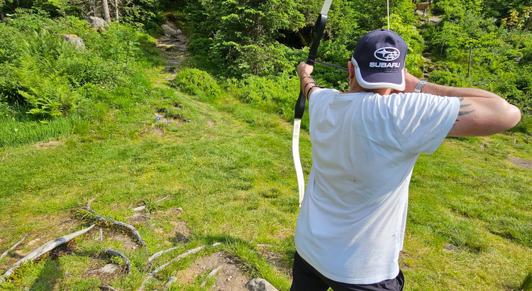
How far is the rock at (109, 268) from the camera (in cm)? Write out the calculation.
Endpoints: (98, 268), (118, 268)
True size ≈ 20.8 cm
Apparent size = 118 - 98 = 20 px
Focal length ≈ 270 px
Depth = focal length * true size / apparent size = 270 * 20.8 / 20 = 280.8 cm
